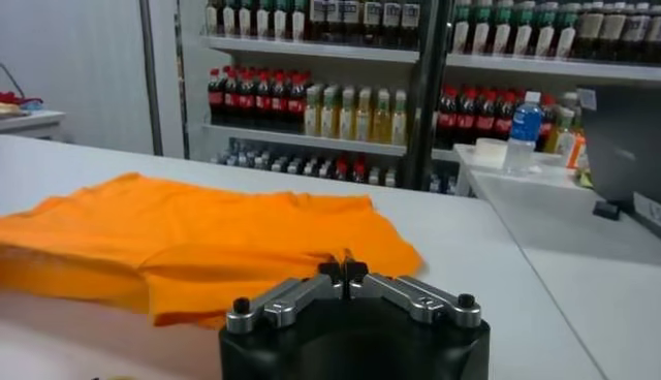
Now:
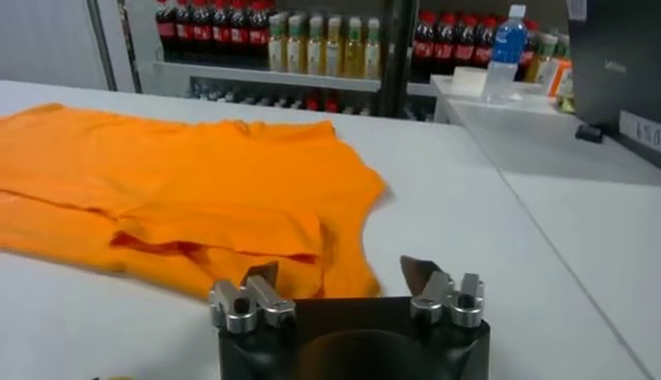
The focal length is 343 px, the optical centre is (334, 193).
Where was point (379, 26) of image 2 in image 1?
[405, 98]
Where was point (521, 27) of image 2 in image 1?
[536, 110]
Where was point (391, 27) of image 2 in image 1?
[417, 101]
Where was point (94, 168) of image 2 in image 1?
[176, 235]
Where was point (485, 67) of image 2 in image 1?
[506, 140]
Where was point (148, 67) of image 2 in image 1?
[197, 129]
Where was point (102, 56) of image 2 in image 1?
[153, 115]
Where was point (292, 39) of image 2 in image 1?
[326, 108]
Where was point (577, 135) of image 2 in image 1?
[595, 212]
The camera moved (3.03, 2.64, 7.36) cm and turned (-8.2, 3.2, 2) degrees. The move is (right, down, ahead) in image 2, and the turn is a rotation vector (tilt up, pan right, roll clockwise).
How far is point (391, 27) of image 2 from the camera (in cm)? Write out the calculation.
Same point in image 1: (417, 101)
Lens distortion: small
Without the rotation = (417, 101) rotated by (8.2, -3.2, -2) degrees = (396, 45)
Parallax in y = 45 - 27 = 18 px
Pixels from centre = 45 - 193 = -148 px
Depth = (focal length * move down - pixels from centre * move ahead) / parallax = (343 * 2.64 - (-148) * 7.36) / 18 = (905.52 - (-1089.28)) / 18 = 1994.8 / 18 = 110.8 cm
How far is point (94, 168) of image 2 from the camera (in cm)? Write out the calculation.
Same point in image 1: (176, 235)
Lens distortion: small
Without the rotation = (176, 235) rotated by (8.2, -3.2, -2) degrees = (154, 192)
Parallax in x = 154 - 94 = 60 px
Pixels from centre = 154 - 334 = -180 px
Depth = (focal length * move right - pixels from centre * move ahead) / parallax = (343 * 3.03 - (-180) * 7.36) / 60 = (1039.29 - (-1324.8)) / 60 = 2364.09 / 60 = 39.4 cm
